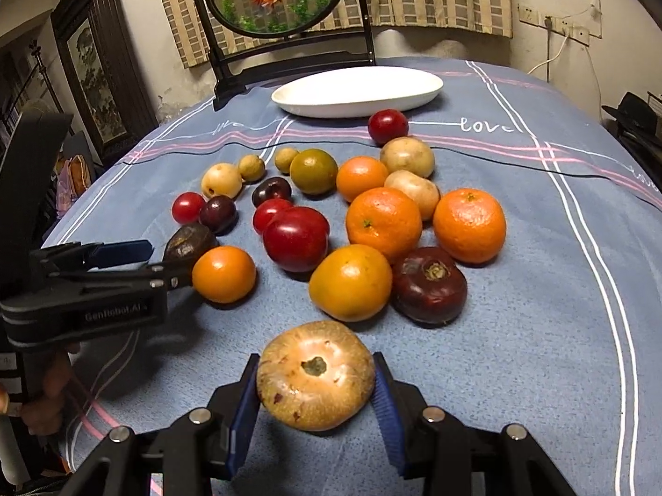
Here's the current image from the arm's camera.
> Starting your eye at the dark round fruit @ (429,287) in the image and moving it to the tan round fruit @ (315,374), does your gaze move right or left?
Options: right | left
left
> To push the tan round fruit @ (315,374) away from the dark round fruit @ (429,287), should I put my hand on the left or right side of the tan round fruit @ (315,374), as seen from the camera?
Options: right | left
right
